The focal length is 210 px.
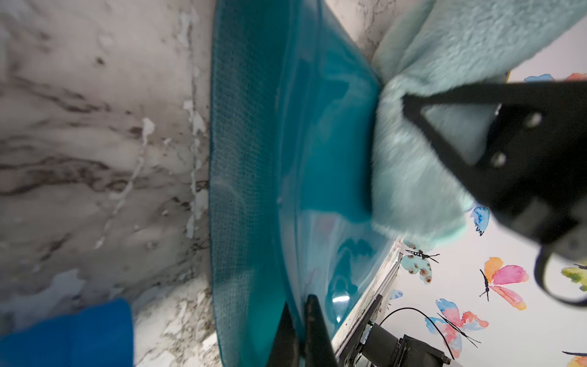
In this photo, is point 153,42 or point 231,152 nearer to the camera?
point 153,42

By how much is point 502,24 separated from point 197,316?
204 mm

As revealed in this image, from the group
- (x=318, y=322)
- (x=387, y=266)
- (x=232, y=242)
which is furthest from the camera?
(x=387, y=266)

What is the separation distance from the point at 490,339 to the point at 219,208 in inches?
32.48

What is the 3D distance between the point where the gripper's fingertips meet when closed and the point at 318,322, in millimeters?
23

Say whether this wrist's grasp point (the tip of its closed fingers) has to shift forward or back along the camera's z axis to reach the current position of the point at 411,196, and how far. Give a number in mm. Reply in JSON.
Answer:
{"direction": "forward", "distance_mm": 52}

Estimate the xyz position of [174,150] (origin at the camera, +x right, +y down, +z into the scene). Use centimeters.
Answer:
(-4.4, -1.3, 7.4)

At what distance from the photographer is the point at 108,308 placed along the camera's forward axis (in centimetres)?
6.8

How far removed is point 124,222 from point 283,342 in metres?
0.066

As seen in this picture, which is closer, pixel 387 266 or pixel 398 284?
pixel 387 266

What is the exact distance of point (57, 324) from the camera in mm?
61

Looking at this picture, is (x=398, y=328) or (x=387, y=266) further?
(x=398, y=328)

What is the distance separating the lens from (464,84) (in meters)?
0.119

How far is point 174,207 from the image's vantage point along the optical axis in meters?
0.080

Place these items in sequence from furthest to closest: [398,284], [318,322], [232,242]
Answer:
[398,284] > [232,242] > [318,322]

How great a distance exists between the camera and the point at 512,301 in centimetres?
52.1

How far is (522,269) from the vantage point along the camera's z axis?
504mm

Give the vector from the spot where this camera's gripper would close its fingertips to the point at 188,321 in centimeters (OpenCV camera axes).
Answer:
(-5.2, 1.0, 0.3)

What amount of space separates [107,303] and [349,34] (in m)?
0.175

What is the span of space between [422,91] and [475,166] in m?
0.053

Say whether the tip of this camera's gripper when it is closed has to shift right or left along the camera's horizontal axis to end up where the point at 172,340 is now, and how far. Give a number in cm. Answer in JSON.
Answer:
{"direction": "left", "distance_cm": 5.7}

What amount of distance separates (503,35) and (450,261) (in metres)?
0.661

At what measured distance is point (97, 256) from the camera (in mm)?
66

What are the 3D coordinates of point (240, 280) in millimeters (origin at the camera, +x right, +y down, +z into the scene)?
(-30, 47, 110)

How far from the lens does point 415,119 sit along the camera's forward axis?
13.4cm

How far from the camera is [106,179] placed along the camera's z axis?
6.2 centimetres

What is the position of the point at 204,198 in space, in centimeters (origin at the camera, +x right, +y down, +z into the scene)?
(-3.9, 0.5, 8.9)
